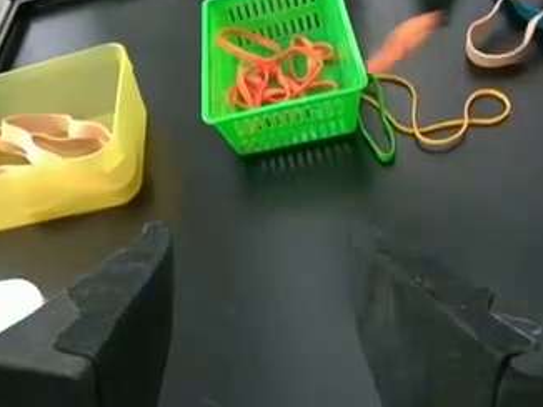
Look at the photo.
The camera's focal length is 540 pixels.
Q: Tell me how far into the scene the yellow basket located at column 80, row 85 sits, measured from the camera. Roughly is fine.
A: About 47 cm.
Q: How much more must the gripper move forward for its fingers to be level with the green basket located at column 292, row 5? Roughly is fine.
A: About 39 cm.
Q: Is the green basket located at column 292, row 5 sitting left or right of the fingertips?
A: Right.
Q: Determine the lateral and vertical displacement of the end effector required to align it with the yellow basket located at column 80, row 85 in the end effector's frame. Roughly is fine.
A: Left: 13 cm, down: 5 cm.
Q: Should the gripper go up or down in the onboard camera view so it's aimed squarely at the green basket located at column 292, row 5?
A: Up.
